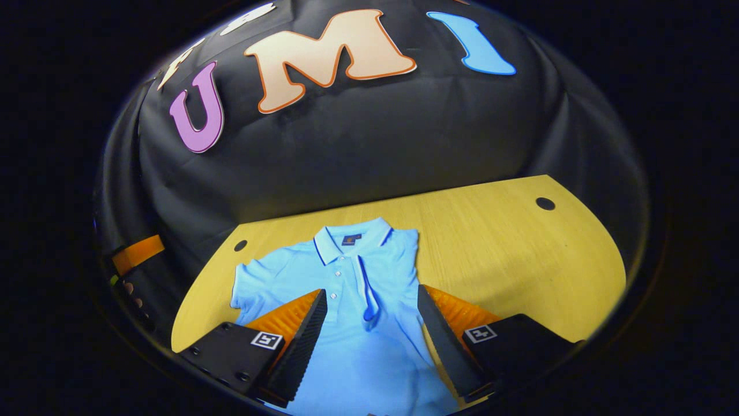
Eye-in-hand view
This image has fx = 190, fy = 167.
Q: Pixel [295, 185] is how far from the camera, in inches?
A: 17.9 inches
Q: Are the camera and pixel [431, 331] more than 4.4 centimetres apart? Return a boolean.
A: true
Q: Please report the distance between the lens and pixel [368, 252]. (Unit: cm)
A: 33.6 centimetres
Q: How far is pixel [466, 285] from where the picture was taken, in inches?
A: 9.1 inches
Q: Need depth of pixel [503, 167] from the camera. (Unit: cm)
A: 39.8 centimetres
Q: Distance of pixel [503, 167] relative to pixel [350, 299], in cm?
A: 51.6 centimetres
